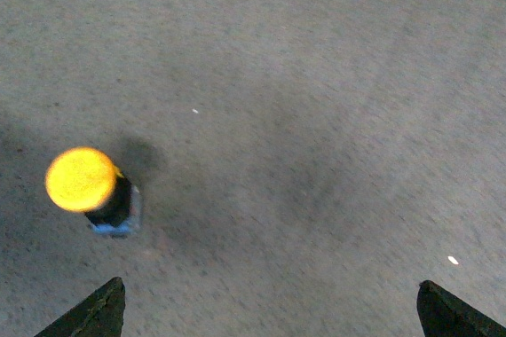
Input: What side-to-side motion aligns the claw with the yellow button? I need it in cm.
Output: Left 9 centimetres
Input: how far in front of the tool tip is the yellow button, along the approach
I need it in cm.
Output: 9 centimetres
